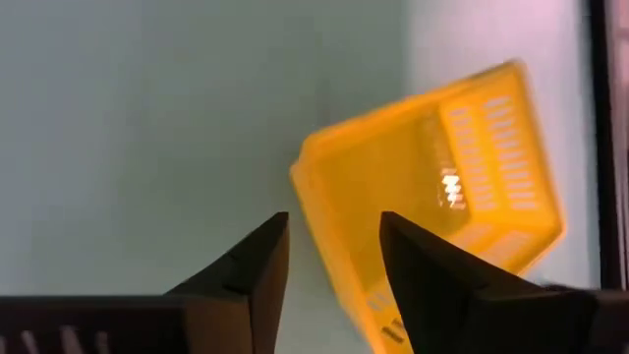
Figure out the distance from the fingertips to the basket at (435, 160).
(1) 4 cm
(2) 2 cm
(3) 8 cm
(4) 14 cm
(4)

